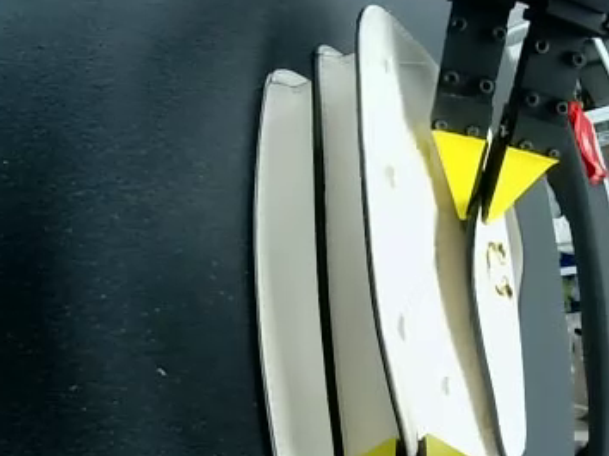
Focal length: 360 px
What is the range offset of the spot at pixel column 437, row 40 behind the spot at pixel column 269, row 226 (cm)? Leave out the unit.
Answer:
16.5
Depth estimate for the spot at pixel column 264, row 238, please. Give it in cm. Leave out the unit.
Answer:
14.3
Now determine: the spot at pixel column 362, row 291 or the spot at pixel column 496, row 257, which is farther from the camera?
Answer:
spot at pixel column 496, row 257
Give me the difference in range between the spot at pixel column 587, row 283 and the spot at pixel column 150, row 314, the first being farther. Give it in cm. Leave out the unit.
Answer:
62.3
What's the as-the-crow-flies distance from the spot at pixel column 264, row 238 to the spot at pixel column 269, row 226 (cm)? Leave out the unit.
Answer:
0.5
